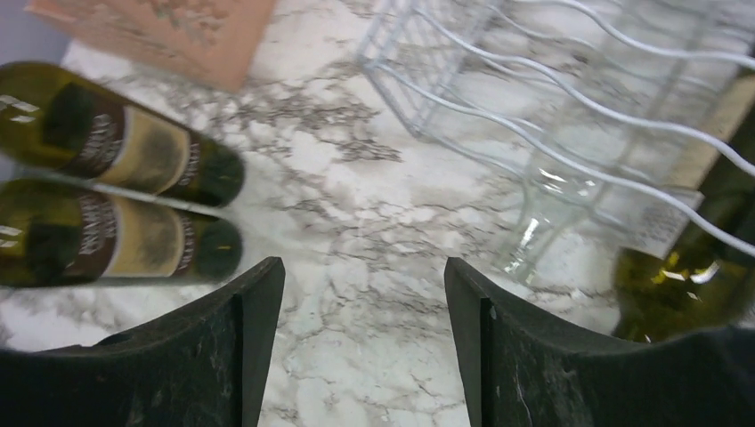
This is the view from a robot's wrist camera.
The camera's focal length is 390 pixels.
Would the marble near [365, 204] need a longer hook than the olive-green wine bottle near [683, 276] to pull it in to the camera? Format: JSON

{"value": "yes"}

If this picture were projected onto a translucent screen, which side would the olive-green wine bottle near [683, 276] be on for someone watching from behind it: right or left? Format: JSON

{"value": "left"}

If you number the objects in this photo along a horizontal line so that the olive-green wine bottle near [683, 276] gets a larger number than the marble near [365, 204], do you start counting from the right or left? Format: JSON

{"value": "left"}

